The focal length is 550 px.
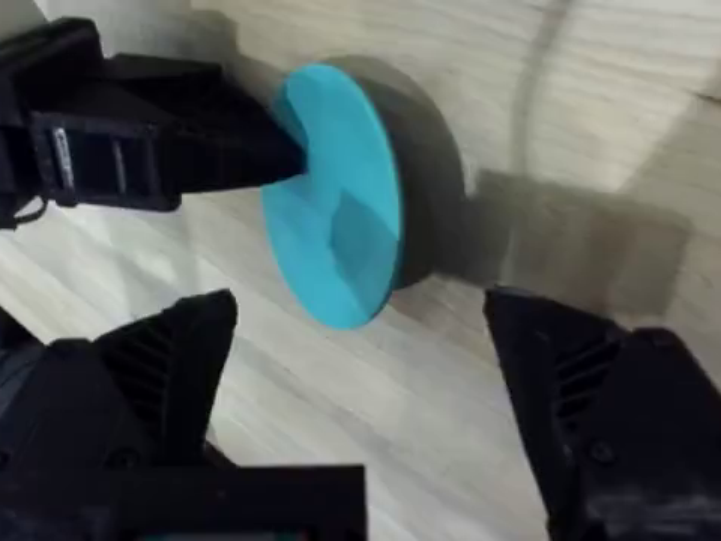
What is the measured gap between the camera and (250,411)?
1.354 ft

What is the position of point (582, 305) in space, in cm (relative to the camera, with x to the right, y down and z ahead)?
(8.7, 1.4, 21.7)

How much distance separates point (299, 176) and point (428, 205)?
6.7 centimetres

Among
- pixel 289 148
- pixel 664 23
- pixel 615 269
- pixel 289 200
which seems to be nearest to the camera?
pixel 664 23

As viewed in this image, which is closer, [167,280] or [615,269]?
[615,269]

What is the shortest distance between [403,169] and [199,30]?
0.431 feet

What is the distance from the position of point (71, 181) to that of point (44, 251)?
1.159 ft

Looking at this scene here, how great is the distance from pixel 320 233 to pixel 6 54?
0.473 feet

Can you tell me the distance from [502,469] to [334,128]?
189mm

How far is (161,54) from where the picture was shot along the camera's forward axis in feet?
0.984

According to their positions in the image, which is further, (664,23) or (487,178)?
(487,178)

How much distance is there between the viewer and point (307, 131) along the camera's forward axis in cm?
25.2

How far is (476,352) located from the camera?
0.258 meters

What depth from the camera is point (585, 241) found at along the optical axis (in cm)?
20.5

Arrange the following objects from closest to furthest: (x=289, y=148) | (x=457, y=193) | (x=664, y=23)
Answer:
(x=664, y=23) → (x=457, y=193) → (x=289, y=148)

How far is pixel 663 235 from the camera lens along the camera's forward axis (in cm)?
18.8

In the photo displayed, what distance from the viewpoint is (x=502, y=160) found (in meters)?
0.210

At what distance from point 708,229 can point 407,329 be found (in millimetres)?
140

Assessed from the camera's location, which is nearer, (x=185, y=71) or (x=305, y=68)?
(x=305, y=68)

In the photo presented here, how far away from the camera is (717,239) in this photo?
0.179 metres

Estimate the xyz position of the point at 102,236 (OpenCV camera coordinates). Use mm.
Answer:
(-205, -27, 434)

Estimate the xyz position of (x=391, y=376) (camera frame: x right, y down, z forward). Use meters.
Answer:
(0.017, 0.058, 0.301)

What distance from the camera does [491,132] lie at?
0.683ft
